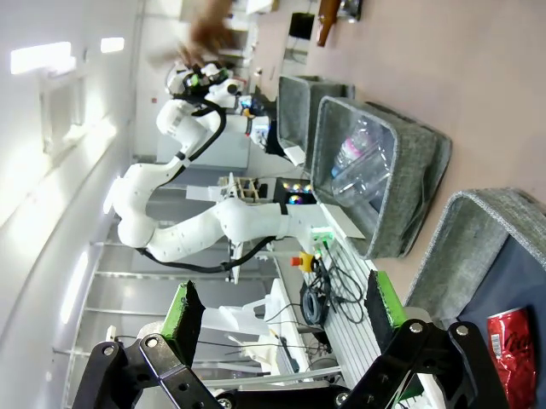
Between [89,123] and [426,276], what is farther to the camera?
[89,123]

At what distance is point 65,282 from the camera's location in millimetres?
2581

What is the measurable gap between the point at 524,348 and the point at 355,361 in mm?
707

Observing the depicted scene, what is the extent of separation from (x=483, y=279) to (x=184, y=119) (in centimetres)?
91.8

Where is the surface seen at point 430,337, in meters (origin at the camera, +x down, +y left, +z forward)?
(0.044, -0.053, 0.092)

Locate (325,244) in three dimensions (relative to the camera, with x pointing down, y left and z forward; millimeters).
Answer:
(115, -163, 1029)

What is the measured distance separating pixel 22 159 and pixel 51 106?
2.114 feet

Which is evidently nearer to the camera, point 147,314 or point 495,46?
point 495,46

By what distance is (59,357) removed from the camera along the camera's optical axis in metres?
2.158

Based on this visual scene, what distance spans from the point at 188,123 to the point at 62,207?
2416 mm

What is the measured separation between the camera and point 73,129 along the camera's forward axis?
8.787 ft

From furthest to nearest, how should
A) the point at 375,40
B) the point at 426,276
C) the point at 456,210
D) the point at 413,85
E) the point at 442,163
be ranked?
the point at 375,40 → the point at 413,85 → the point at 442,163 → the point at 426,276 → the point at 456,210

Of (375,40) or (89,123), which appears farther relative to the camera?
(89,123)

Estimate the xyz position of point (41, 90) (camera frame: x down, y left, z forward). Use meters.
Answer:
(-0.980, 1.935, 1.888)

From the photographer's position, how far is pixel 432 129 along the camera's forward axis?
1.408 ft

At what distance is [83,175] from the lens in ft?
10.029

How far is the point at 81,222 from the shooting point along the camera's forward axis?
3093 mm

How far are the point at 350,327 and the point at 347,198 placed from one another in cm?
48.7

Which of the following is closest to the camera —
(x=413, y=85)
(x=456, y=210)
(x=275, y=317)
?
(x=456, y=210)

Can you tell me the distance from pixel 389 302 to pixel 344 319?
0.914 m

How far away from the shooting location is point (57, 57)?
2.036m

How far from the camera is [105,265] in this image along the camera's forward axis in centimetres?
340.4

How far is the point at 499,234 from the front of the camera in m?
0.297
